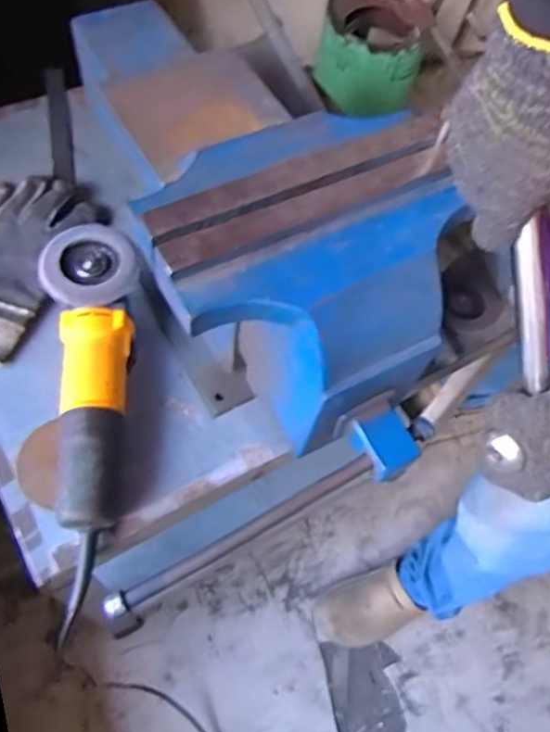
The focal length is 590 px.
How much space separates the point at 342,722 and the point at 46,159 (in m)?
0.949

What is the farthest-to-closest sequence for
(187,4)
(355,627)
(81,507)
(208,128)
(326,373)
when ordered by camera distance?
(187,4) → (355,627) → (208,128) → (81,507) → (326,373)

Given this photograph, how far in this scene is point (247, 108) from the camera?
0.567 metres

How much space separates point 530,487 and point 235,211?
0.305 meters

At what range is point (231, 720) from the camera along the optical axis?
941 millimetres

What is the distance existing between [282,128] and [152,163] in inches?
5.17

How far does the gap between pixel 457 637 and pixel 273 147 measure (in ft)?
3.023

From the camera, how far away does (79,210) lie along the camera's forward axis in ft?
2.292

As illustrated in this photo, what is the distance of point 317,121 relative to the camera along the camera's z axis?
0.472 m

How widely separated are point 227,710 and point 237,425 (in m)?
0.596

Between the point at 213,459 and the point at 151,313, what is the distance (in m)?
0.173

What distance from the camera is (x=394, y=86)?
135.7cm

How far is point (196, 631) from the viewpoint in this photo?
3.247ft

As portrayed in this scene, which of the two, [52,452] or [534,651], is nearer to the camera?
[52,452]

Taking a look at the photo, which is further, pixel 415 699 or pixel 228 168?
pixel 415 699

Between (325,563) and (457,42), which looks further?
(457,42)

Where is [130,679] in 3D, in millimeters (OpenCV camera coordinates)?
(-229, 497, 939)

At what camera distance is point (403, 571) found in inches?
38.95

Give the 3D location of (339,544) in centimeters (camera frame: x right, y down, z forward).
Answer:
(11.9, 32.8, 109.0)

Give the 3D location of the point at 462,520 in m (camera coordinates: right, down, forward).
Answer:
(0.243, 0.201, 0.771)

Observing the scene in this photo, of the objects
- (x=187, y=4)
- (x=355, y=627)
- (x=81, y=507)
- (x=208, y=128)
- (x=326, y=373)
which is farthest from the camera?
(x=187, y=4)

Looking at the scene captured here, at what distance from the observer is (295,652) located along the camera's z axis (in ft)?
3.285

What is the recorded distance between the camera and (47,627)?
3.171 ft
